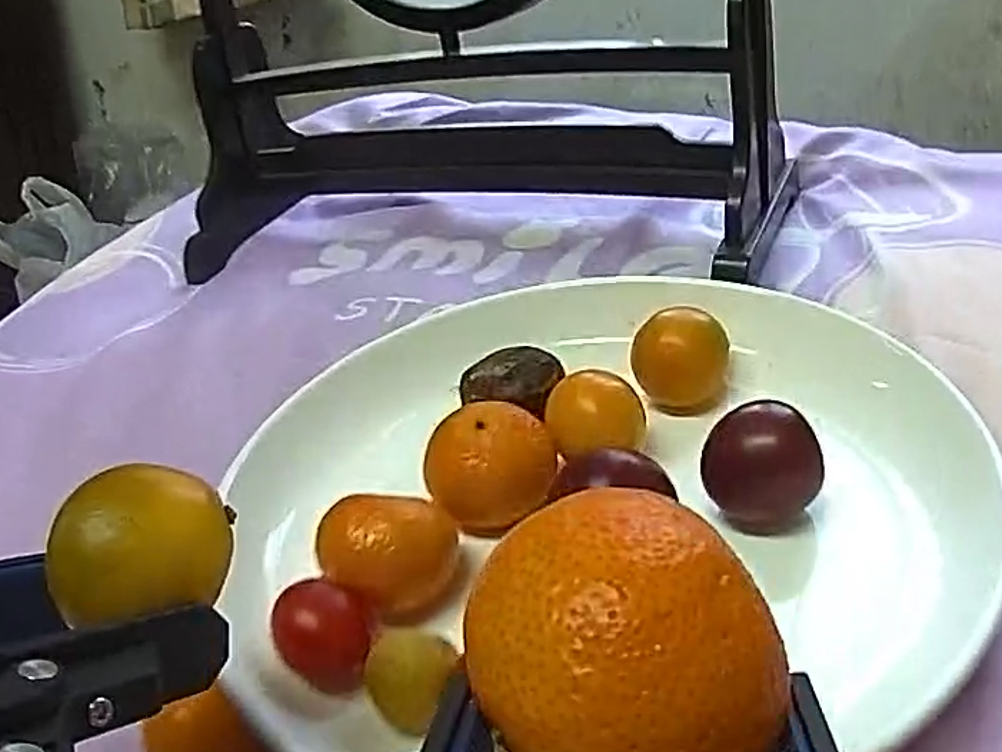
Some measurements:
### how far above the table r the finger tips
To bring its tips level with the table, the hand must descend 9.1 cm.

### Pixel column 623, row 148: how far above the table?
Relative to the table, the height of pixel column 623, row 148 is 3.6 cm.

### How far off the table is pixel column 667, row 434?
Pixel column 667, row 434 is 0.0 cm above the table.

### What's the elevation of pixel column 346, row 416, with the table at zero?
Measured up from the table, pixel column 346, row 416 is at 1.5 cm.

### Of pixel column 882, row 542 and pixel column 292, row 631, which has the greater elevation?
The one that's higher is pixel column 292, row 631.

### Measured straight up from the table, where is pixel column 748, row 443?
Relative to the table, the height of pixel column 748, row 443 is 3.0 cm.

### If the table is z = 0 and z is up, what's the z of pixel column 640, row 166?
Pixel column 640, row 166 is 2.7 cm above the table.

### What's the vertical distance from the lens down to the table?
The camera is 20.4 cm above the table.

